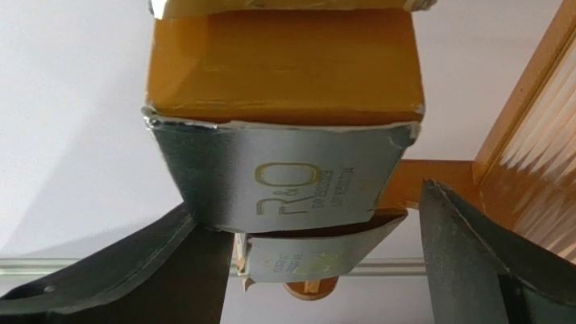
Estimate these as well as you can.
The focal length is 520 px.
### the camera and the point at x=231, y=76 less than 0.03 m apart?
Nope

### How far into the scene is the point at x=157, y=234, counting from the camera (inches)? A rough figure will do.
Roughly 4 in from the viewpoint.

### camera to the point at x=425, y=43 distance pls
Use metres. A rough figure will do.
About 0.52 m from the camera.

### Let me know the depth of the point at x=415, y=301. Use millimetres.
About 1057 mm.

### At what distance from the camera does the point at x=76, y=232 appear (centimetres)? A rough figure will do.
About 98 cm.

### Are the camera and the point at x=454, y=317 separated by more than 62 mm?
Yep

